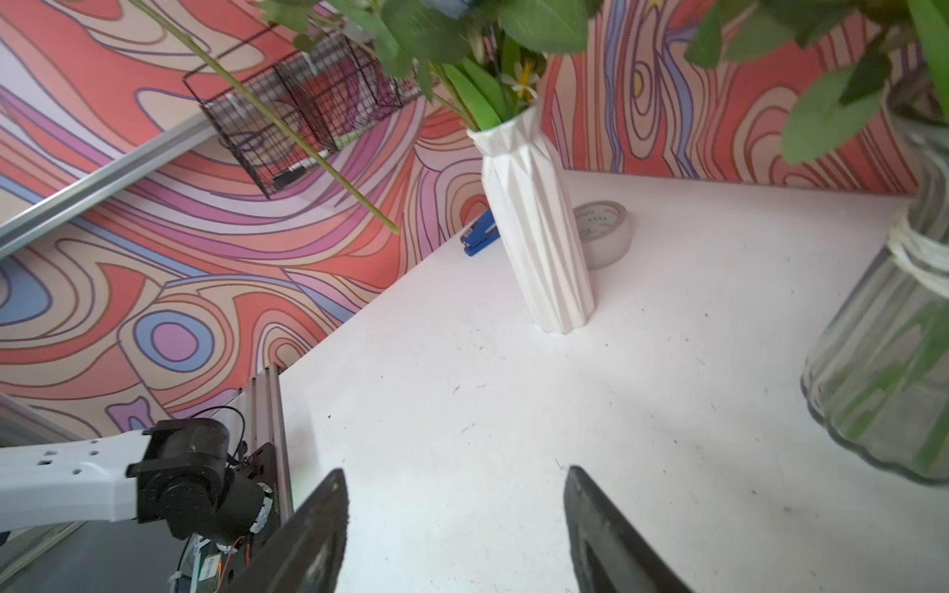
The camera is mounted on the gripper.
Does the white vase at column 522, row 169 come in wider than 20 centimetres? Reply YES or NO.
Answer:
NO.
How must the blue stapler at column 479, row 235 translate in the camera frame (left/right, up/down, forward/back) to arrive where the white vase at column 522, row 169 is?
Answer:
1.9 centimetres to the right / 0.3 centimetres up / 32.5 centimetres back.
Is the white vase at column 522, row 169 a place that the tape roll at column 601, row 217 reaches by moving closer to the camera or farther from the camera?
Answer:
Closer.
